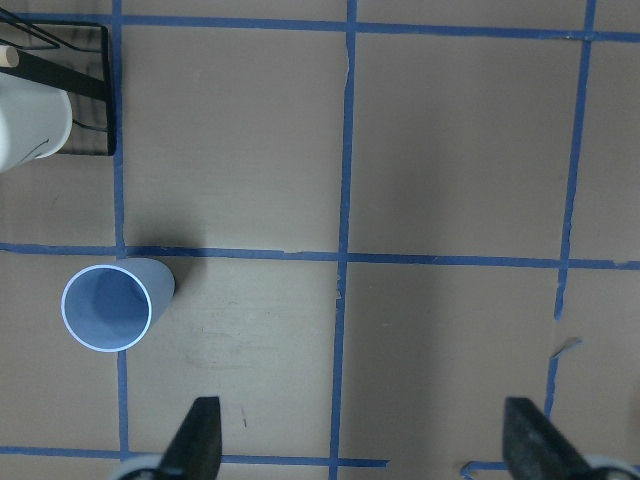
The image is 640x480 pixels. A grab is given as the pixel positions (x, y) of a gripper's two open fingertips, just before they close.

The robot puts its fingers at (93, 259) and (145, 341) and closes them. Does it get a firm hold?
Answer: Yes

